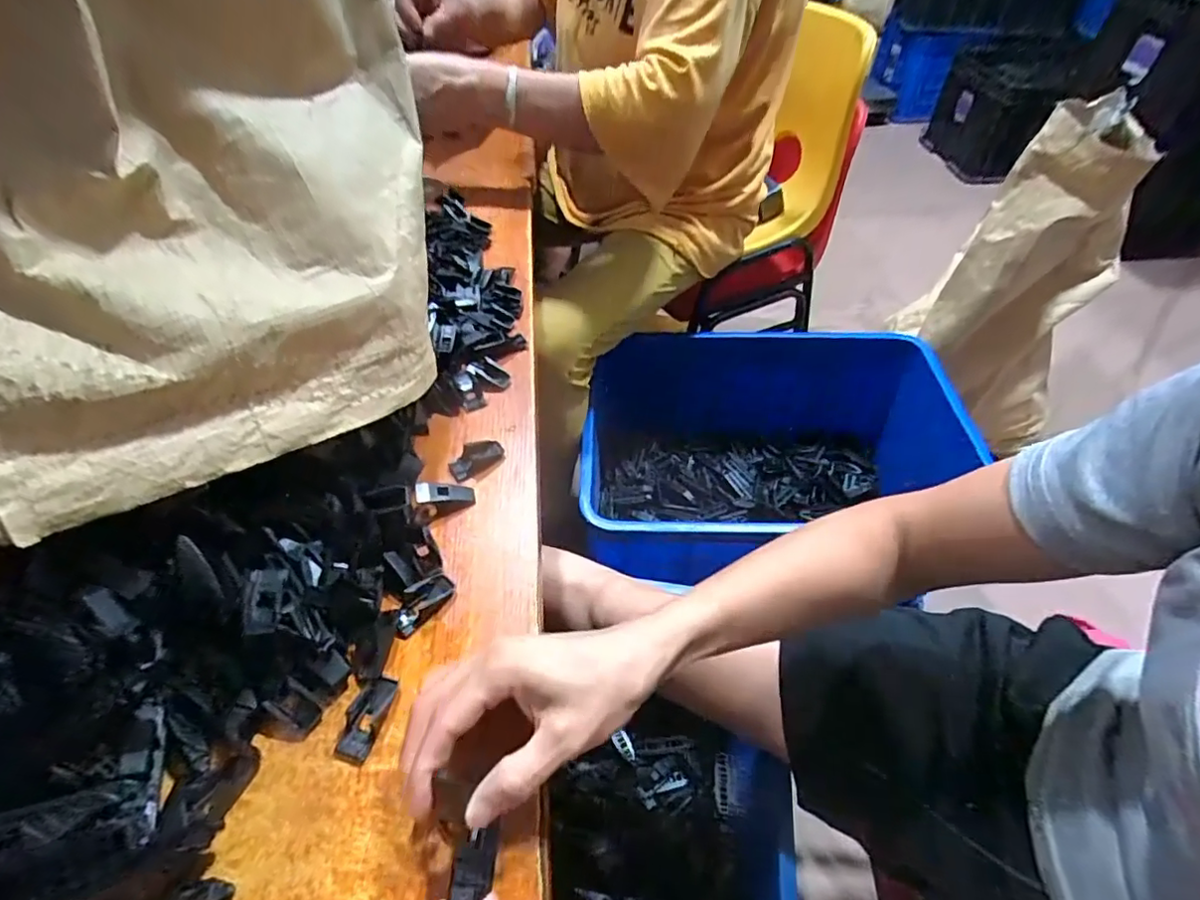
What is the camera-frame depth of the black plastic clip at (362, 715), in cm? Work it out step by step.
Opposite edges: (384, 675), (344, 761)
True size across the view ≈ 5.2 cm
Size in the image = √((384 - 344)² + (761 - 675)²) = 95 px
Focal length ≈ 560 px
Depth = focal length · true size / size in the image = 560 · 5.2 / 95 = 30.7 cm
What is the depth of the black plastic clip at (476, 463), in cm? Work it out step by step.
Opposite edges: (449, 472), (501, 444)
True size across the view ≈ 4.6 cm
Size in the image = √((501 - 449)² + (472 - 444)²) = 59 px
Depth = focal length · true size / size in the image = 560 · 4.6 / 59 = 43.7 cm
